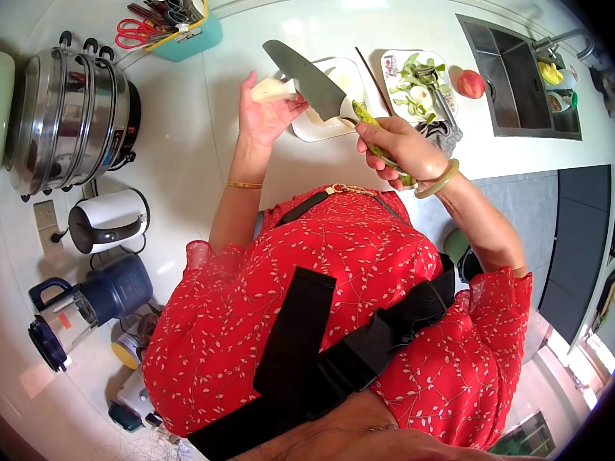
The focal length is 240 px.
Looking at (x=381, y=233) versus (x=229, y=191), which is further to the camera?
(x=229, y=191)

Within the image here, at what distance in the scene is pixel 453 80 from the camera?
0.45 m

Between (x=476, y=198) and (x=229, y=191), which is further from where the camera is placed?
(x=229, y=191)

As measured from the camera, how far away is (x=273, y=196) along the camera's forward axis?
0.57 meters

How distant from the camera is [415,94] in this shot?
0.46m

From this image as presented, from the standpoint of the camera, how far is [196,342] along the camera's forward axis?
16.0 cm

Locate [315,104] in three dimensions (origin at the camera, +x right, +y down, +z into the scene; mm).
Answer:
(13, -159, 269)

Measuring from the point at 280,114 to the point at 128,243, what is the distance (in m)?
0.65

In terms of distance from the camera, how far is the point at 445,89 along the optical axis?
447mm

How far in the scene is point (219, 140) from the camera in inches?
21.66

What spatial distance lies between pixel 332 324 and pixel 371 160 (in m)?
0.18

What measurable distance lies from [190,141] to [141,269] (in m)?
0.45

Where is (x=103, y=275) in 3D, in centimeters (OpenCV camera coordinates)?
(-63.3, 15.5, 52.7)

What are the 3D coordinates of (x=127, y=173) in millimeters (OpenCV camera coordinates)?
(-577, -179, 585)

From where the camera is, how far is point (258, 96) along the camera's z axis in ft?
0.94

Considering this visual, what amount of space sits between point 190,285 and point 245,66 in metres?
0.56

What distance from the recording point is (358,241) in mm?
212

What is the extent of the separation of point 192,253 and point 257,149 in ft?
0.60

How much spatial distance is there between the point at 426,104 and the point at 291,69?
38.6 centimetres

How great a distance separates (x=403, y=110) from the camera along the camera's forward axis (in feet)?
1.56
